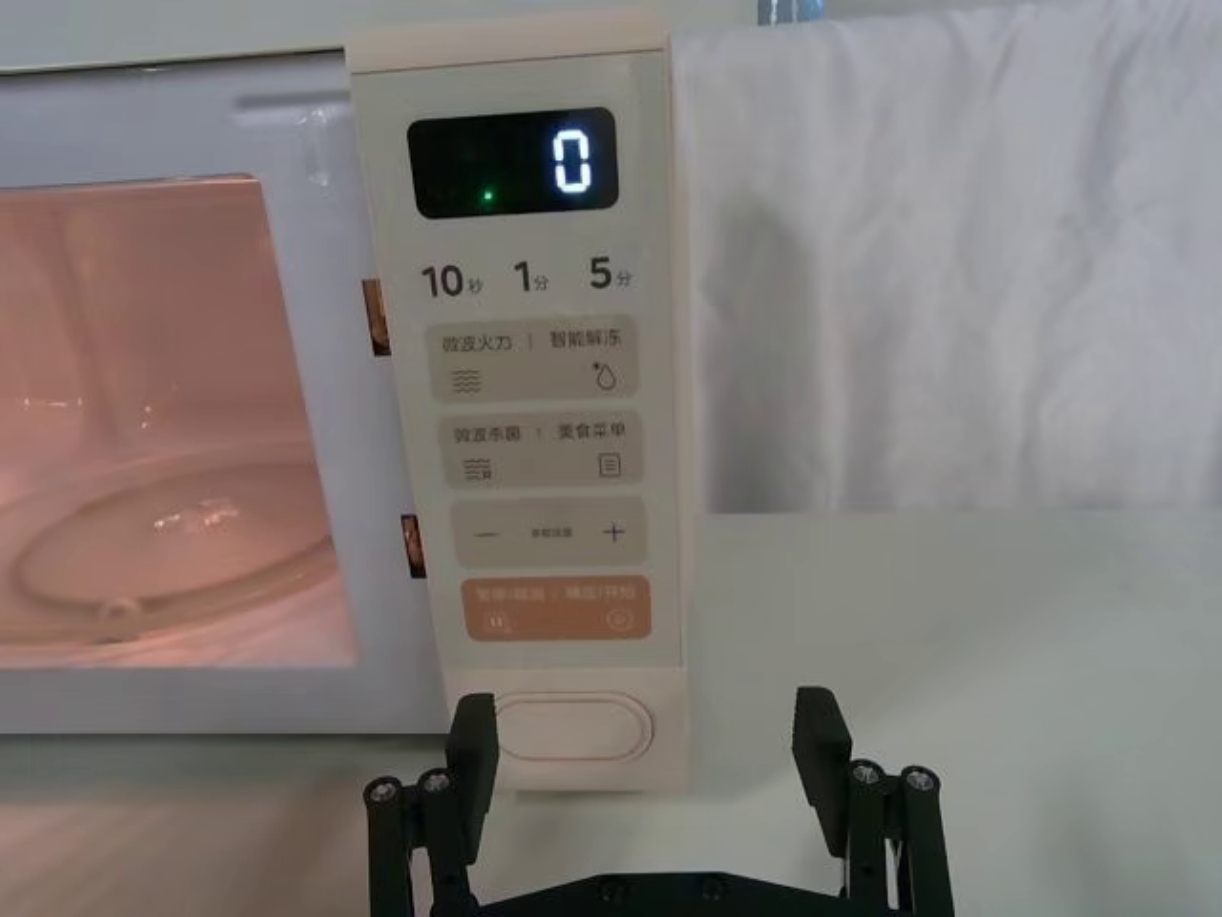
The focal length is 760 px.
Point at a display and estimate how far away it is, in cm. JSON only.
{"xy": [512, 161], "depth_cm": 18.9}
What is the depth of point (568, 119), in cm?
18.5
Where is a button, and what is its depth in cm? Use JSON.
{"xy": [568, 726], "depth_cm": 25.3}
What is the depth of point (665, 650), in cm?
24.0
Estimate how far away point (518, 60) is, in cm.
18.1
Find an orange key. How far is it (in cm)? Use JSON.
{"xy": [558, 612], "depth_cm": 23.6}
